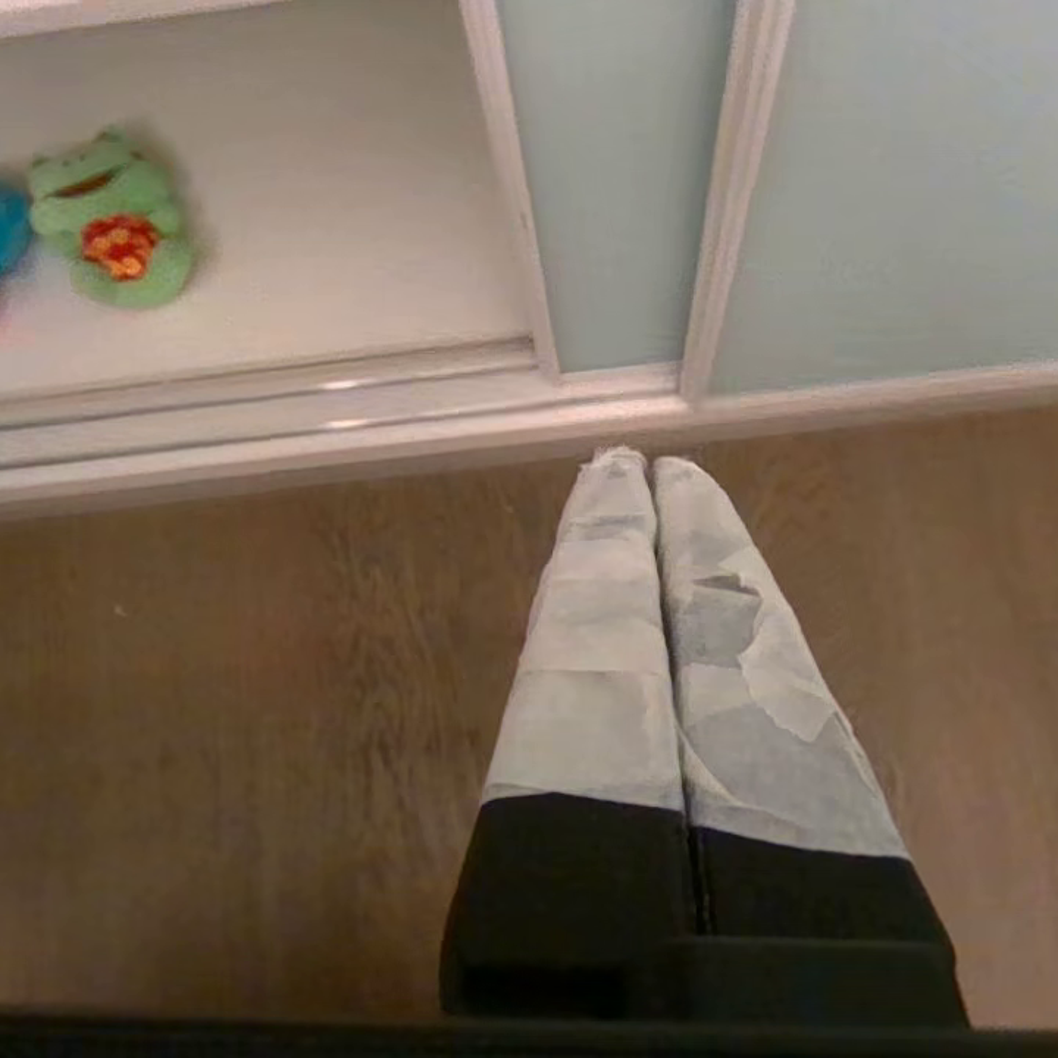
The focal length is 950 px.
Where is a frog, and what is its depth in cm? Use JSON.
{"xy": [105, 210], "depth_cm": 92.3}
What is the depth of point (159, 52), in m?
1.041
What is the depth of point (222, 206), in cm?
99.7
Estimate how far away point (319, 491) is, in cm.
101.4
